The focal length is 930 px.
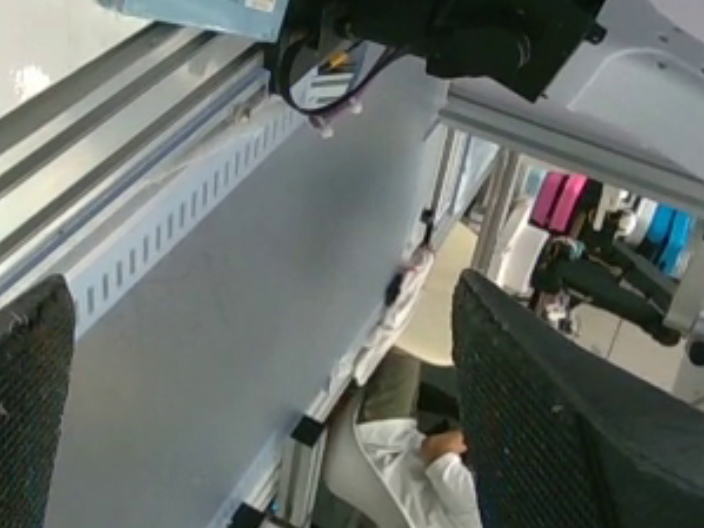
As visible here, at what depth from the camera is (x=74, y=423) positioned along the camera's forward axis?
468mm

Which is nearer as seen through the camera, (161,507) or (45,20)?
(45,20)

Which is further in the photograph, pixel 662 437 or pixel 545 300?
pixel 545 300

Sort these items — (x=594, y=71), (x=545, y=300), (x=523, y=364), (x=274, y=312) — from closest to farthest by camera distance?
(x=523, y=364), (x=594, y=71), (x=274, y=312), (x=545, y=300)

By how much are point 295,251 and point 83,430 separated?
0.814 feet

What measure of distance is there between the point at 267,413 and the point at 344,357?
0.199 metres

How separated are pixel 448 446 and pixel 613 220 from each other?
6.803 feet

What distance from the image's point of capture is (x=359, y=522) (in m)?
3.927

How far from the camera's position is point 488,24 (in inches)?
19.47

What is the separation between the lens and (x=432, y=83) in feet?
2.834

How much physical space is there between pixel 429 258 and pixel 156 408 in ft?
2.047

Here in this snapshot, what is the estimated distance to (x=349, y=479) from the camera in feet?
11.300

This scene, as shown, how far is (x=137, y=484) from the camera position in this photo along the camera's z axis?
1.911ft

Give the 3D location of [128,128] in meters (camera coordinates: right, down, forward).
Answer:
(-0.100, -0.060, 0.403)

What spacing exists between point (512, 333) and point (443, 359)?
2104mm

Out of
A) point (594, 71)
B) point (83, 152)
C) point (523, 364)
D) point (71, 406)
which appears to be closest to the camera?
point (523, 364)

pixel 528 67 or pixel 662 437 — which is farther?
pixel 528 67

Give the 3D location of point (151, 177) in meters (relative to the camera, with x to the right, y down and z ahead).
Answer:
(-0.096, -0.041, 0.433)

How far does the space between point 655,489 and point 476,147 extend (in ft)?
3.782

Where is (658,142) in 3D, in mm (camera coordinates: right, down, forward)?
(167, -68, 519)

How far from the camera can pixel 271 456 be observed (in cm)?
86.6

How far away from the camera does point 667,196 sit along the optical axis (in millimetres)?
894

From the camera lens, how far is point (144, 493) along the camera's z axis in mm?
602
